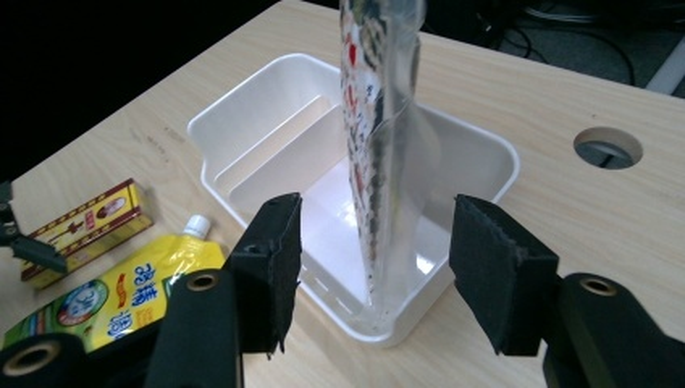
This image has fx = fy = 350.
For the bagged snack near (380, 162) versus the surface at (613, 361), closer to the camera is the surface at (613, 361).
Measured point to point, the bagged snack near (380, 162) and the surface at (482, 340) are 17.2 cm apart.
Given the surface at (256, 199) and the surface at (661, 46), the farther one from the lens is the surface at (661, 46).
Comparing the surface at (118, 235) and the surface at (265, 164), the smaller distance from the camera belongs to the surface at (265, 164).
